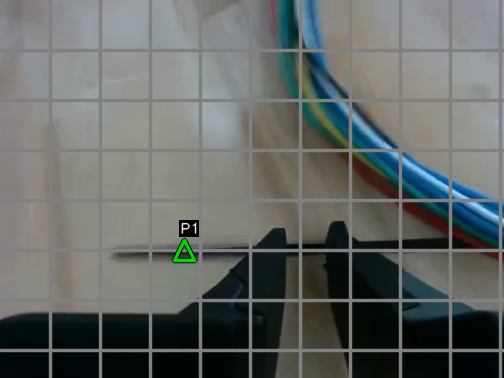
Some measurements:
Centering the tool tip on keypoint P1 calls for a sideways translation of two inches left.
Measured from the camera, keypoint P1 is five inches away.
